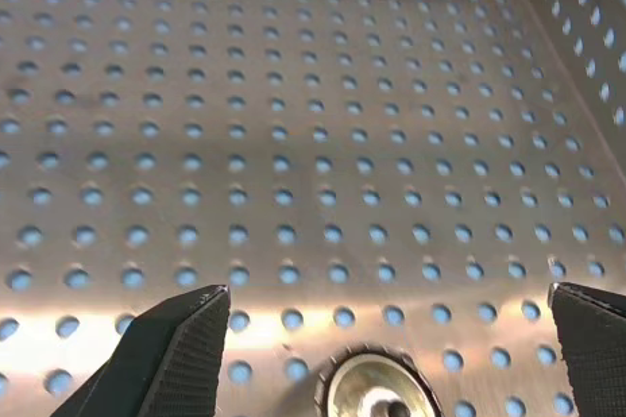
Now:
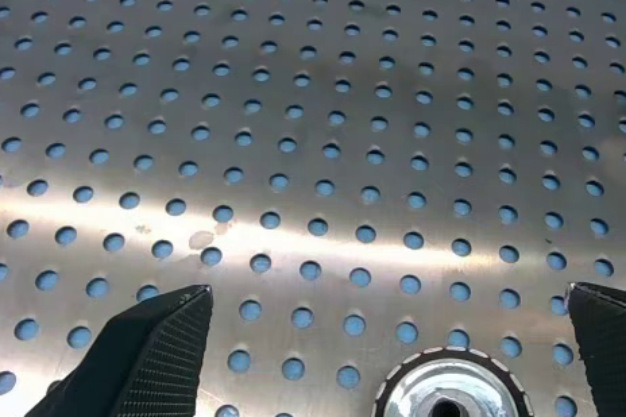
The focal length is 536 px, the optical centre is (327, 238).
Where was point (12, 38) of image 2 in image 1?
out of view
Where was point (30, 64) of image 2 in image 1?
out of view
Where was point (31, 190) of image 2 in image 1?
out of view
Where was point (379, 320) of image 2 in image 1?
out of view
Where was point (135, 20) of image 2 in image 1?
out of view
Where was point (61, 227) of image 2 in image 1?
out of view
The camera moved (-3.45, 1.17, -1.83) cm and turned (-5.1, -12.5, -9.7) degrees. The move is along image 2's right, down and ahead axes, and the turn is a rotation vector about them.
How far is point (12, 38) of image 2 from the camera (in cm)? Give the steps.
In image 1: out of view, so can't triangulate
Estimated depth: about 26.4 cm
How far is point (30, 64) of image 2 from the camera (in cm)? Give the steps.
In image 1: out of view, so can't triangulate
Estimated depth: about 25.7 cm
